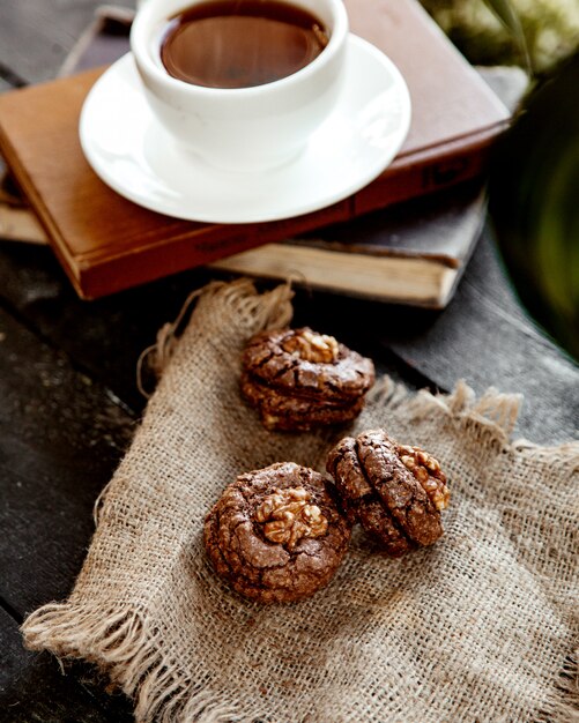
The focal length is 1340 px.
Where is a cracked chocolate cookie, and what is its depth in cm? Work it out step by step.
Pixel: (276, 534)
Opposite edges: (213, 565), (335, 505)
Span in the image = √((335 − 213)² + (565 − 505)²) = 136 px
Real span ≈ 5.2 cm
Depth = focal length × real span ÷ span in the image = 1340 × 5.2 ÷ 136 = 51.2 cm
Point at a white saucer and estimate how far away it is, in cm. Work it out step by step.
Pixel: (249, 192)
Opposite edges: (89, 162), (406, 134)
Span in the image = √((406 − 89)² + (162 − 134)²) = 318 px
Real span ≈ 14.2 cm
Depth = focal length × real span ÷ span in the image = 1340 × 14.2 ÷ 318 = 59.8 cm
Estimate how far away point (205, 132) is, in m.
0.557
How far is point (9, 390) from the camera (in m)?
0.601
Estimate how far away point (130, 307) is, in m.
0.635
